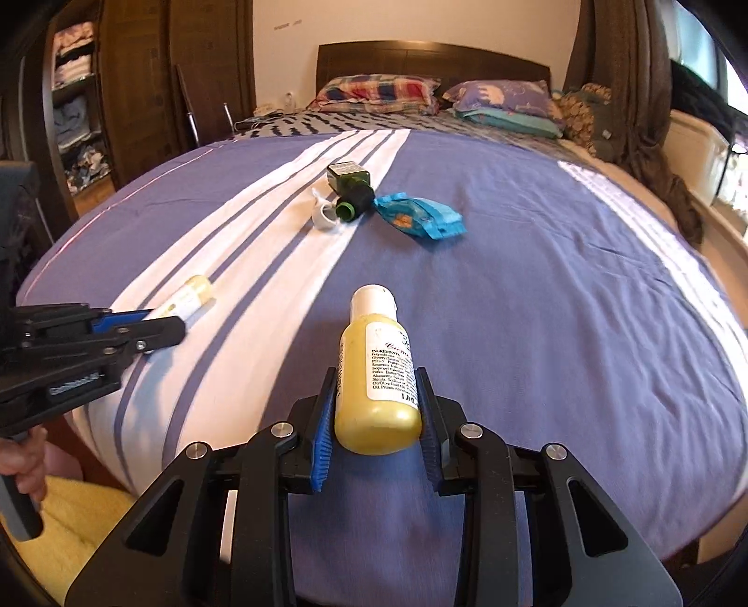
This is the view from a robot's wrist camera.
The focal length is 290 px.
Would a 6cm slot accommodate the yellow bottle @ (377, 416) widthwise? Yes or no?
Yes

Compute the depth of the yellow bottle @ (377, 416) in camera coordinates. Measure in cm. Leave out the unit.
8.6

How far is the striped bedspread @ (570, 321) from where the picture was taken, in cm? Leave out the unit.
16.4

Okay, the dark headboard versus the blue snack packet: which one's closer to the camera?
blue snack packet

